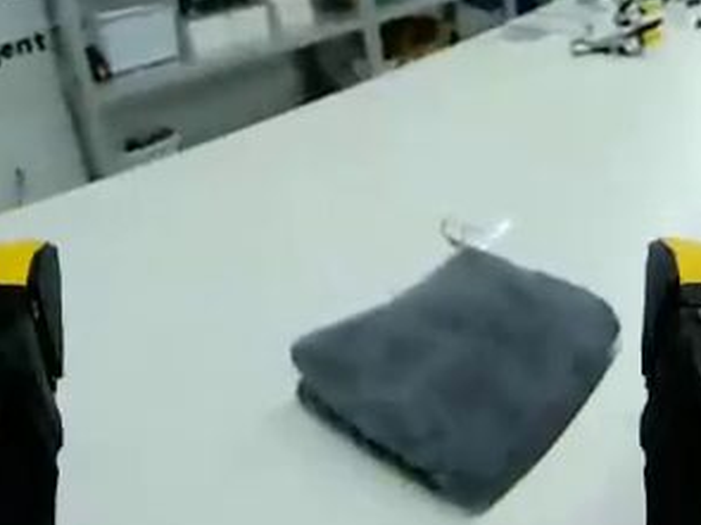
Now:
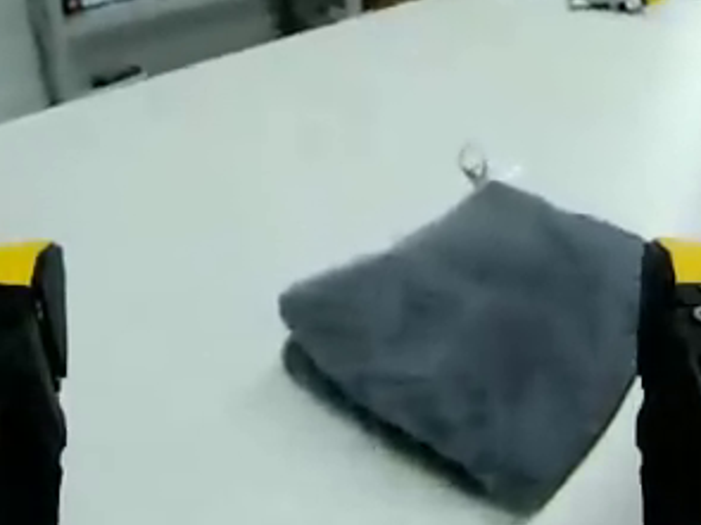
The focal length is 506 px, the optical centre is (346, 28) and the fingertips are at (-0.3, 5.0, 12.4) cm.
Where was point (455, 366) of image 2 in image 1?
[423, 395]
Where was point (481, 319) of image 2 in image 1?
[450, 359]
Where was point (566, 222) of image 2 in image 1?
[526, 280]
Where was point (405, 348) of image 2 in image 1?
[386, 382]
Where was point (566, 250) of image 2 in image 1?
[525, 304]
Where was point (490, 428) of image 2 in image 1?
[446, 440]
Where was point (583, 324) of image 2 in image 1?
[534, 361]
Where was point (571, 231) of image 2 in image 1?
[530, 288]
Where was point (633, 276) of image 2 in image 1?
[582, 322]
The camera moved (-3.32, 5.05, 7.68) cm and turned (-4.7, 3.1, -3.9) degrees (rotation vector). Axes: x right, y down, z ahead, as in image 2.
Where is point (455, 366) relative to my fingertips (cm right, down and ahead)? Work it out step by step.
Same point in image 1: (423, 395)
Lens distortion: too large to triangulate
Estimated depth ≈ 20.0 cm
Right of the camera ≈ 5.2 cm
Down from the camera ≈ 16.3 cm
From the fingertips = (right, down, depth) - fingertips = (5.2, 16.3, 20.0) - (-0.3, 5.0, 12.4) = (5.5, 11.3, 7.6) cm
Between the fingers? no
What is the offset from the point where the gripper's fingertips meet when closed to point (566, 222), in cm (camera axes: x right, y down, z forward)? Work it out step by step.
Same point in image 1: (526, 280)
Lens distortion: significant, but it mostly cancels in the depth
With the camera's turn undone = (526, 280) rotated by (4.7, -3.1, 3.9) degrees = (475, 237)
Parallax in x = 475 - 566 = -91 px
Pixels from centre = 475 - 346 = 129 px
Depth = (focal length · move right - pixels from centre · move ahead) / parallax = (506 · (-3.32) - 129 · 7.68) / (-91) = (-1679.92 - 990.72) / (-91) = -2670.64 / (-91) = 29.3 cm
Right of the camera ≈ 14.5 cm
Down from the camera ≈ 12.8 cm
From the fingertips = (right, down, depth) - fingertips = (14.5, 12.8, 29.3) - (-0.3, 5.0, 12.4) = (14.8, 7.8, 16.9) cm
Between the fingers? no
